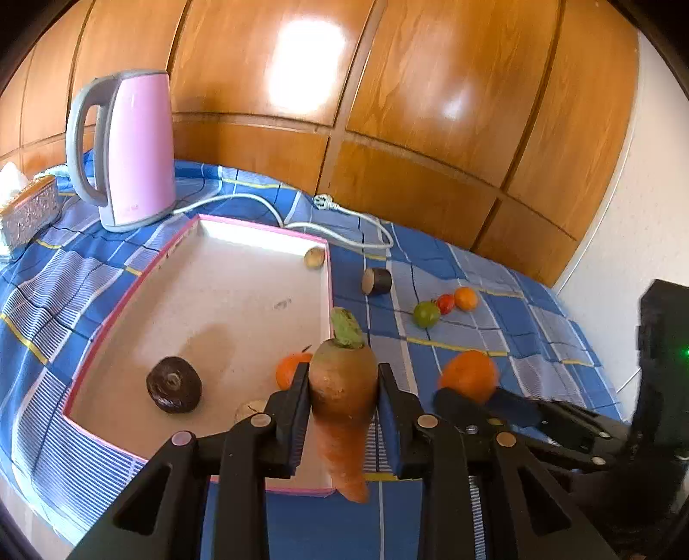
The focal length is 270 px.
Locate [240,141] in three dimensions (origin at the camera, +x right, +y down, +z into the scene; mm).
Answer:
(-197, -310, 422)

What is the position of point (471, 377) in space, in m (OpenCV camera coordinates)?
(0.078, 0.047, 0.141)

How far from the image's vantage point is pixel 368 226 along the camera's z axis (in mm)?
467

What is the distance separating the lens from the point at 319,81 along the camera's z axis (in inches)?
14.05

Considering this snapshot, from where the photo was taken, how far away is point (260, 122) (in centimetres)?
40.3

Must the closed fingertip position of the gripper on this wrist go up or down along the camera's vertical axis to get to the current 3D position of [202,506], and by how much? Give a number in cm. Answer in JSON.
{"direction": "down", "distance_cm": 2.5}

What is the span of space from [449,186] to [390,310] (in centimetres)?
34.6

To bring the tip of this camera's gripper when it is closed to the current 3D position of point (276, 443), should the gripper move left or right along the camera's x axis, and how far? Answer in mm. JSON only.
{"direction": "left", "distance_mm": 20}

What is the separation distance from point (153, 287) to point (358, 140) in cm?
42.9

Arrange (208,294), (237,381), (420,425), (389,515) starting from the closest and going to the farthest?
(420,425) → (389,515) → (237,381) → (208,294)

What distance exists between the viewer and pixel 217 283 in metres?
0.263

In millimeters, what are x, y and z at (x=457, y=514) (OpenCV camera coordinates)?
(26, 47, 40)

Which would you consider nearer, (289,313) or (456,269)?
(289,313)

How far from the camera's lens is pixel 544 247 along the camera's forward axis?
1.877ft

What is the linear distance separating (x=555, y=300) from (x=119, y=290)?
2.902 feet

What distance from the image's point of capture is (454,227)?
1.806 feet

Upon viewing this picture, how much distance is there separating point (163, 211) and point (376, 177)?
39.4cm

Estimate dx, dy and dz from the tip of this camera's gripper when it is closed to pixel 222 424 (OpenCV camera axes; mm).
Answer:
(-84, 53, 28)

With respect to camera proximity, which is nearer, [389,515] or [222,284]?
[389,515]

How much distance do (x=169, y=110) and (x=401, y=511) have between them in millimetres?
533

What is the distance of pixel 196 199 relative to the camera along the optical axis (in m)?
0.401

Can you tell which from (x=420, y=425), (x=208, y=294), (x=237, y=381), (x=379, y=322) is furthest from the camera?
(x=379, y=322)

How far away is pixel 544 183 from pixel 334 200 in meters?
0.517

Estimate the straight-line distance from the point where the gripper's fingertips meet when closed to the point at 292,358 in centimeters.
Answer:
6.4

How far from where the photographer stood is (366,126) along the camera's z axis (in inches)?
16.35

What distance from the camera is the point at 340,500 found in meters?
0.140
